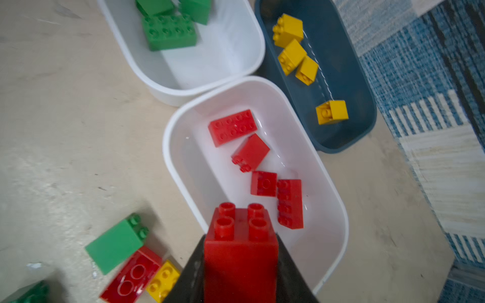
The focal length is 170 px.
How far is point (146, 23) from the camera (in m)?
0.216
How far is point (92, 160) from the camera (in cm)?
19.8
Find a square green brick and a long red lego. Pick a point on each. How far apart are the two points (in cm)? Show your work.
Square green brick: at (117, 244), depth ≈ 17.0 cm
Long red lego: at (241, 242), depth ≈ 7.3 cm
Offset in the image plane ≈ 13.3 cm
Depth offset = 17.0 - 7.3 = 9.7 cm
Straight-line distance = √(offset in the image plane² + depth offset²) = √(13.3² + 9.7²) = 16.5 cm
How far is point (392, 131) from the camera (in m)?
0.423
